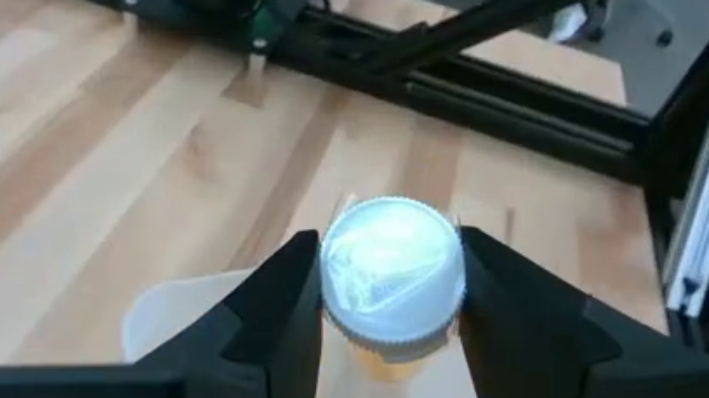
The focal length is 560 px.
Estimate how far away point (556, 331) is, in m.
0.065
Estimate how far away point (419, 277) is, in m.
0.096
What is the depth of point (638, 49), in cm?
222.8
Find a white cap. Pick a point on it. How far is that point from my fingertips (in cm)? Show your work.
Where the fingertips would meet: at (385, 255), depth ~ 11.0 cm
White cap: at (393, 266), depth ~ 9.6 cm
Ahead = object depth - fingertip depth = 9.6 - 11.0 = -1.4 cm
Right of the fingertips ~ 0.0 cm
Down from the fingertips ~ 0.0 cm
Distance = sqrt(ahead**2 + right**2 + down**2) = sqrt((-1.4)**2 + 0.0**2 + 0.0**2) = 1.4 cm
